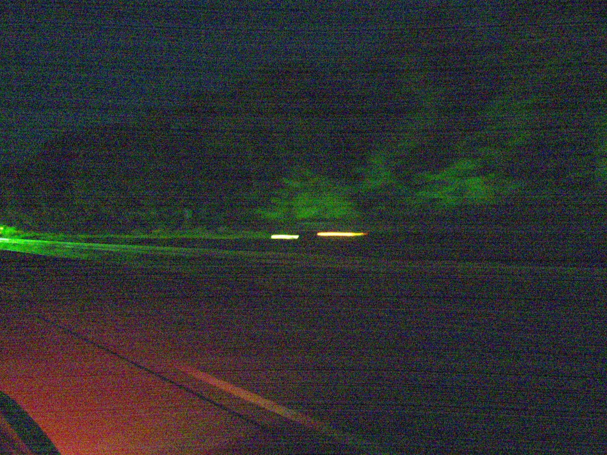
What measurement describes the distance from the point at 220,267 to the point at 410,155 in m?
21.4

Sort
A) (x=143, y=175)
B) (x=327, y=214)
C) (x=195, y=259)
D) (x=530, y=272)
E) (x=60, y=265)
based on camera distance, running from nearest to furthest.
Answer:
(x=530, y=272)
(x=195, y=259)
(x=60, y=265)
(x=327, y=214)
(x=143, y=175)

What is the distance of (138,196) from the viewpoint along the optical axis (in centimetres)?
5451

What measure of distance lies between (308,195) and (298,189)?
129 inches

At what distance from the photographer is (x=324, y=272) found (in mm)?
8931

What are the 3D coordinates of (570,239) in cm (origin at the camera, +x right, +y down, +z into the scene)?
(467, 21, 645)

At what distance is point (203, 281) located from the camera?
1116cm

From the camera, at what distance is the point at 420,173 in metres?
29.2

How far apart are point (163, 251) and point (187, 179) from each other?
3772 cm

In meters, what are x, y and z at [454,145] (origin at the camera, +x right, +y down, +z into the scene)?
(10.95, -5.82, 27.08)

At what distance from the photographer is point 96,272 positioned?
13.6m

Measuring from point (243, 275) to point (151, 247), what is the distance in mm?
6071

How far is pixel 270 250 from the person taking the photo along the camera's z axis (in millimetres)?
11248

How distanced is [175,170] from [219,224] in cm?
1563

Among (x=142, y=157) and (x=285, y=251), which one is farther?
(x=142, y=157)

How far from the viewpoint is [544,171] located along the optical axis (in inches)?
1081

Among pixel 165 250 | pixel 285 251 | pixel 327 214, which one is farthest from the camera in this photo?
pixel 327 214

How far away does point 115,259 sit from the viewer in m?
16.4

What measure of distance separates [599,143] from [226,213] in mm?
34363

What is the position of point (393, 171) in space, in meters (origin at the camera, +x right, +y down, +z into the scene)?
(7.10, -4.26, 29.42)

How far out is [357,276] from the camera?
326 inches

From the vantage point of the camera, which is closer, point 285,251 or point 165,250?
point 285,251

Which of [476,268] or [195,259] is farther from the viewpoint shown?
[195,259]
